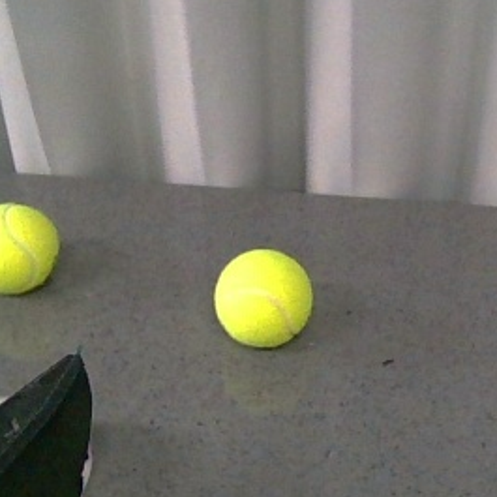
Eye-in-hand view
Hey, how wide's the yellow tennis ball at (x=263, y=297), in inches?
2.6
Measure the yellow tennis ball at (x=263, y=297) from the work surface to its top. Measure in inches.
2.5
